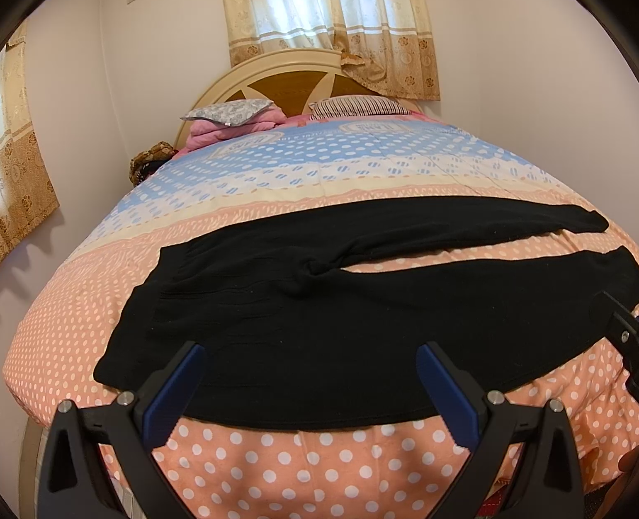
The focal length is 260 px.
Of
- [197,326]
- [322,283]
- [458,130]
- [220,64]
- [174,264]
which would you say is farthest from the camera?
[220,64]

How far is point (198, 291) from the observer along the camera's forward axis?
0.739 feet

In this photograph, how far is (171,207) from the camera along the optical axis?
50.2 cm

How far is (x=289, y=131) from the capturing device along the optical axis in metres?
1.033

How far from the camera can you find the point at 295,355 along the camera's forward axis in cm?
17.9

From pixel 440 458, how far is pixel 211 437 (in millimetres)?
153

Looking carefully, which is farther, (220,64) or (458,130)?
(220,64)

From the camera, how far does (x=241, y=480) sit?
0.110m

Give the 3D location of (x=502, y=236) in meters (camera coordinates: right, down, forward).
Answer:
(0.215, -0.029, 0.242)

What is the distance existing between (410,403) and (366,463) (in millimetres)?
49

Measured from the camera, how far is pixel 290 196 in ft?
1.403

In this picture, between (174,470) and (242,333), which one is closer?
(174,470)

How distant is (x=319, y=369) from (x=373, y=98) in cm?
170.3

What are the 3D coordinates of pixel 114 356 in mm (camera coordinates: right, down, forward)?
(-202, 93, 177)

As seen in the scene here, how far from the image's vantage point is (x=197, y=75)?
1331 millimetres

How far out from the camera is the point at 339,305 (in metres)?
0.213

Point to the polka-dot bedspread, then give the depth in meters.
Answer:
(317, 465), 0.118 meters

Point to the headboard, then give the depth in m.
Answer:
(284, 77), 1.425 m

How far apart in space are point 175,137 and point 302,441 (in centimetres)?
208.5
